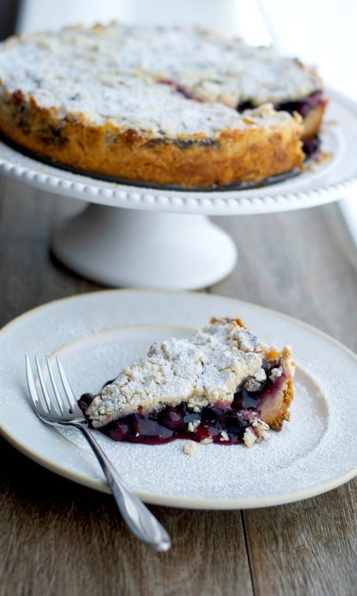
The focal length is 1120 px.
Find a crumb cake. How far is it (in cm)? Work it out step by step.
Pixel: (198, 390)
Edge pixels: (83, 411), (292, 373)
Apparent size = sqrt((292 - 83)**2 + (411 - 373)**2) = 212 px
Actual size ~ 11.7 cm
Distance = focal length * actual size / apparent size = 1120 * 11.7 / 212 = 61.8 cm
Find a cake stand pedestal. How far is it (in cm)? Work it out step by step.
Pixel: (144, 248)
Edge pixels: (53, 239), (235, 256)
Apparent size = sqrt((235 - 53)**2 + (256 - 239)**2) = 183 px
Actual size ~ 14.0 cm
Distance = focal length * actual size / apparent size = 1120 * 14.0 / 183 = 85.7 cm
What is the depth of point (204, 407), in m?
0.612
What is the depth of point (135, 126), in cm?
75.3
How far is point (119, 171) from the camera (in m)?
0.763
